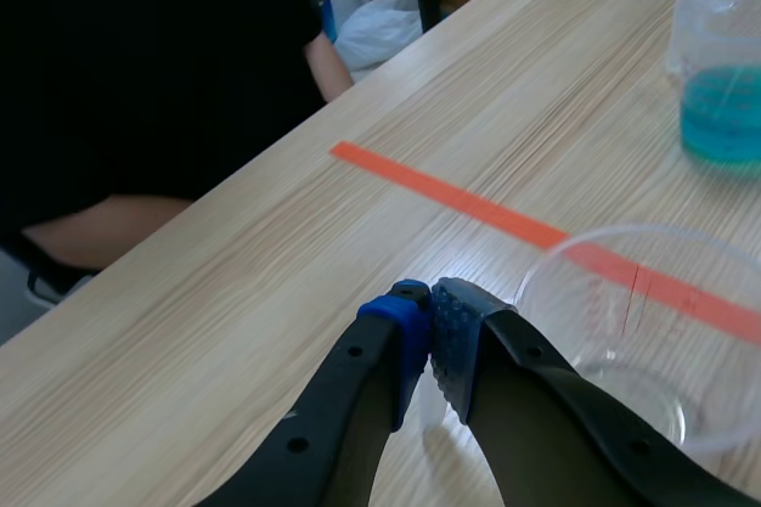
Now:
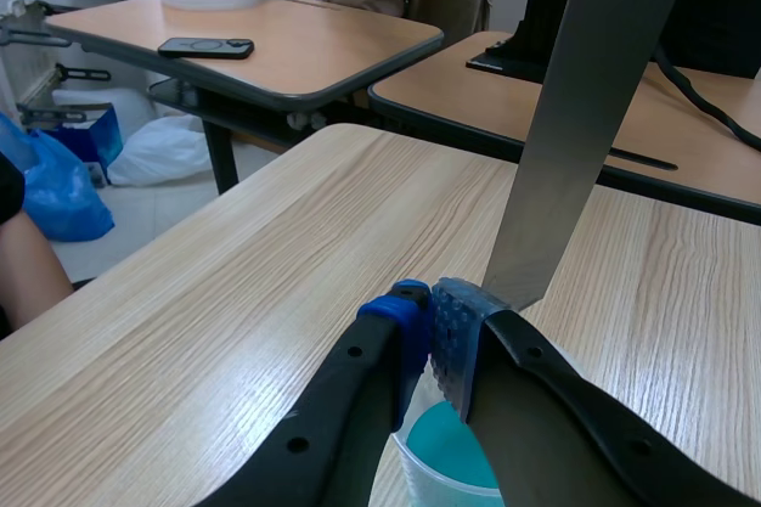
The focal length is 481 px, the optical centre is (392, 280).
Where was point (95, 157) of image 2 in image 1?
hidden
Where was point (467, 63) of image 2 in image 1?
out of view
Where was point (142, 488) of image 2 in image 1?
[469, 145]
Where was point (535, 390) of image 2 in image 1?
on the gripper
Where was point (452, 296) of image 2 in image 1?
on the gripper
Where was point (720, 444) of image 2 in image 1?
out of view
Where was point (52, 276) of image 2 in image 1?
[347, 78]
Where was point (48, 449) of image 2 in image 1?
[400, 131]
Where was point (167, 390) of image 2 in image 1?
[472, 101]
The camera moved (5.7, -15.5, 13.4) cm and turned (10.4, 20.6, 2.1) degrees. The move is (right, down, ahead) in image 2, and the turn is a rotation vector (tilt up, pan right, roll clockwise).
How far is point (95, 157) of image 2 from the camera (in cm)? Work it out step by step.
Same point in image 1: hidden, so can't triangulate
Depth by eye ~ 189.0 cm
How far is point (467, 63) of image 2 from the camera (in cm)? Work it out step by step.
Same point in image 1: out of view, so can't triangulate
Depth by eye ~ 85.8 cm
